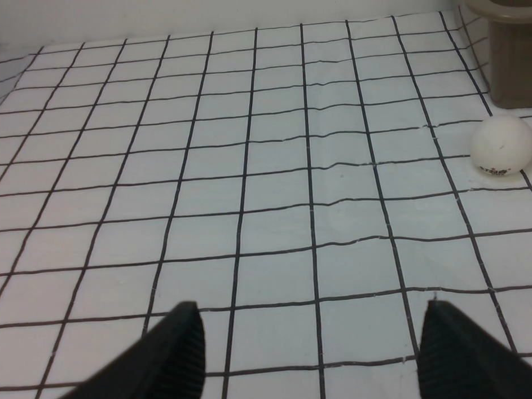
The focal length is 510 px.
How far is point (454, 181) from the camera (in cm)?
34.5
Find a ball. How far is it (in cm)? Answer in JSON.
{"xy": [503, 137], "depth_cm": 32.3}
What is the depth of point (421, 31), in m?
0.513
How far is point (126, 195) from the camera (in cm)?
36.4
